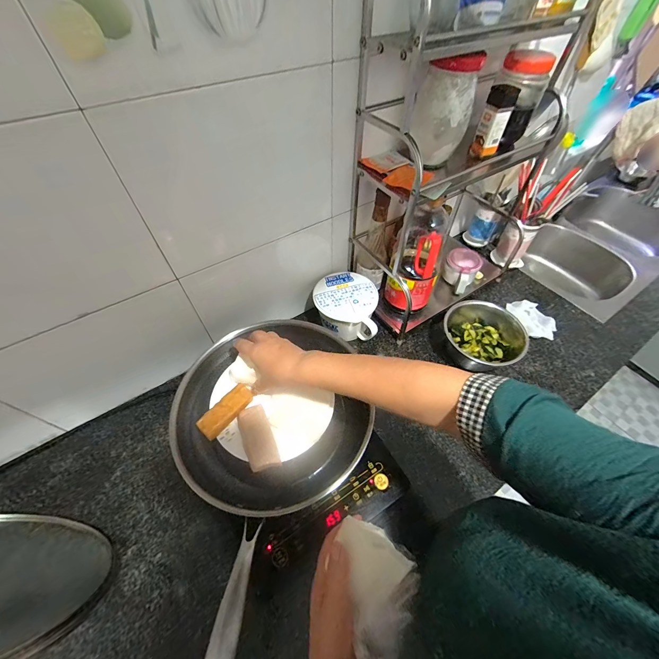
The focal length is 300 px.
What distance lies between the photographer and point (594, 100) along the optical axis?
3.308 feet

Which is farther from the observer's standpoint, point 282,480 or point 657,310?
point 657,310

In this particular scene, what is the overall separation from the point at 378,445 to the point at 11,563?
2.032ft

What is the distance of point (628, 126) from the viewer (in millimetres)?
799

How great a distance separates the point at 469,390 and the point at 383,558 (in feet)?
0.62

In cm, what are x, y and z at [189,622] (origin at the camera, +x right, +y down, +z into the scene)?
(-21.1, 44.1, 44.5)

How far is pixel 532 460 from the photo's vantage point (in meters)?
0.24

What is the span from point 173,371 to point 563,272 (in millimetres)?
1314

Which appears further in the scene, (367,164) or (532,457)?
(367,164)

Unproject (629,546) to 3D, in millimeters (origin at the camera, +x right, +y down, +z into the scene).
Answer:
(178, 128, 175)

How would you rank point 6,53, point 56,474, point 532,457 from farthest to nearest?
point 56,474, point 6,53, point 532,457

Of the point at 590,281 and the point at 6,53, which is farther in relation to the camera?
the point at 590,281

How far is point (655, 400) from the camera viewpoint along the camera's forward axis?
5.109ft

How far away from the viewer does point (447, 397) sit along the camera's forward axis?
0.31 metres

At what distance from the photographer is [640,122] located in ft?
2.55

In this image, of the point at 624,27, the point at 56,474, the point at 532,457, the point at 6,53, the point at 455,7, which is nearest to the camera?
the point at 532,457

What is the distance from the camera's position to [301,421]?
0.48 m

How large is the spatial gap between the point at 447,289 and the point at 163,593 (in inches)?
34.29

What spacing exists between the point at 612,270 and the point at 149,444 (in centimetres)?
141.6

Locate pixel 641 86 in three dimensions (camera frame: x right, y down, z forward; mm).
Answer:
(1274, -992, 1207)

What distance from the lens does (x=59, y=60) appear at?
295 mm

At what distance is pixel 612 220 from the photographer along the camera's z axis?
124.8 centimetres

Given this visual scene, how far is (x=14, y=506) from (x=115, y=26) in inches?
29.45
